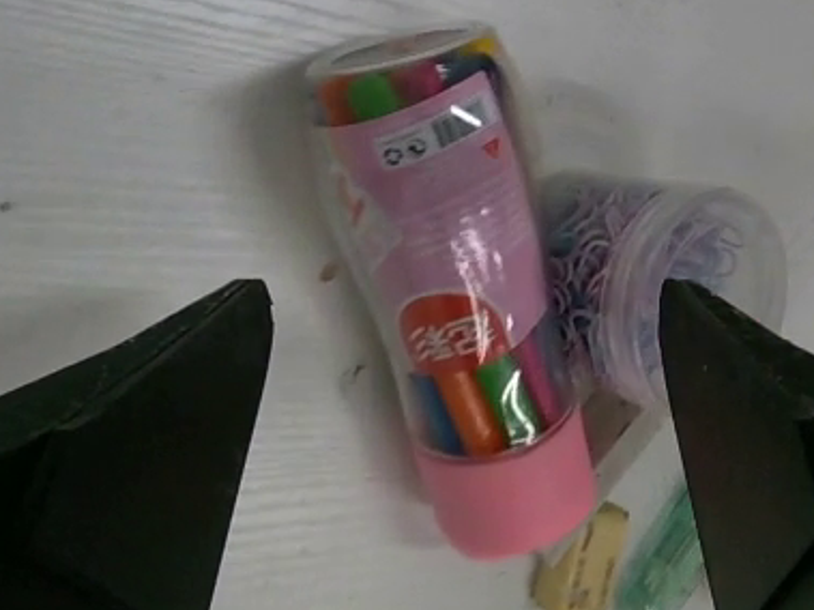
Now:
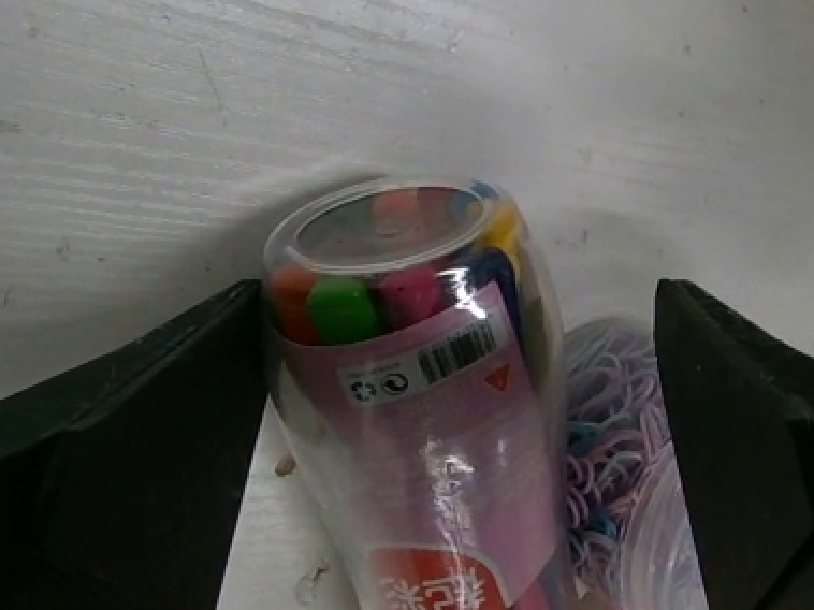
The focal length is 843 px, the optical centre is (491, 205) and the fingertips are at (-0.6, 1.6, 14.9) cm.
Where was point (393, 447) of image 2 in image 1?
[417, 202]
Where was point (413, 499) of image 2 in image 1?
[435, 248]
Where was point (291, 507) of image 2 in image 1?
[332, 313]
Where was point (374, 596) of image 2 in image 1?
[406, 355]
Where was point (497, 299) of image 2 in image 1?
[485, 84]
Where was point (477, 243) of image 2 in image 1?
[468, 46]
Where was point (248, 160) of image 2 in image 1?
[288, 20]
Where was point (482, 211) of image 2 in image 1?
[469, 31]
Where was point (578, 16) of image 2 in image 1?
out of view
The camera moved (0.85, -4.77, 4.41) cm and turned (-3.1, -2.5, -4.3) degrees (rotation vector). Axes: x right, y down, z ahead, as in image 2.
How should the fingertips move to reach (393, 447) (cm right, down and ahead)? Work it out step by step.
Match in image 1: (417, 202)
Lens distortion: small
Without the rotation = (417, 202) rotated by (3.1, 2.5, 4.3) degrees = (456, 152)
Parallax in y = 152 − 447 = -295 px
Pixels from centre = 152 − 205 = -53 px
Depth = (focal length × move down − pixels from centre × move ahead) ÷ parallax = (843 × (-4.77) − (-53) × 4.41) ÷ (-295) = (-4021.11 − (-233.73)) ÷ (-295) = -3787.38 ÷ (-295) = 12.8 cm
Right of the camera = (x − centre x) × depth ÷ focal length = (393 − 491) × 12.8 ÷ 843 = -1.5 cm
Down from the camera = (y − centre y) × depth ÷ focal length = (447 − 205) × 12.8 ÷ 843 = 3.7 cm
Offset = (right, down, depth) − fingertips = (-1.5, 3.7, 12.8) − (-0.6, 1.6, 14.9) = (-0.9, 2.1, -2.1) cm
Between the fingers? maybe
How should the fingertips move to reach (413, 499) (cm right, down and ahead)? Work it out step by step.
Match in image 1: (435, 248)
Lens distortion: small
Without the rotation = (435, 248) rotated by (3.1, 2.5, 4.3) degrees = (471, 199)
Parallax in y = 199 − 499 = -300 px
Pixels from centre = 199 − 205 = -6 px
Depth = (focal length × move down − pixels from centre × move ahead) ÷ parallax = (843 × (-4.77) − (-6) × 4.41) ÷ (-300) = (-4021.11 − (-26.46)) ÷ (-300) = -3994.65 ÷ (-300) = 13.3 cm
Right of the camera = (x − centre x) × depth ÷ focal length = (413 − 491) × 13.3 ÷ 843 = -1.2 cm
Down from the camera = (y − centre y) × depth ÷ focal length = (499 − 205) × 13.3 ÷ 843 = 4.6 cm
Offset = (right, down, depth) − fingertips = (-1.2, 4.6, 13.3) − (-0.6, 1.6, 14.9) = (-0.6, 3.0, -1.6) cm
Between the fingers? maybe
